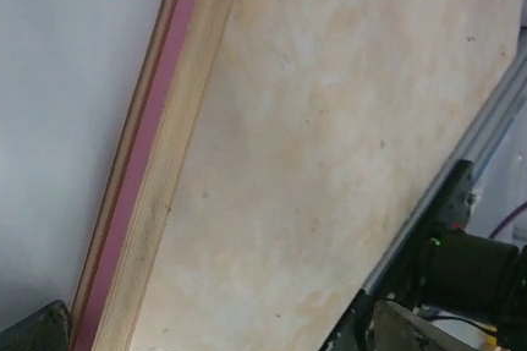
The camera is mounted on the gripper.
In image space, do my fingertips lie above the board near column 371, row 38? No.
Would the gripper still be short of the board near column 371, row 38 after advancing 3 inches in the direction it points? Yes.
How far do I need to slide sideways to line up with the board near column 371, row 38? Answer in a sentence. Seen from the wrist camera, the board near column 371, row 38 is offset from the fingertips by 3.0 inches right.
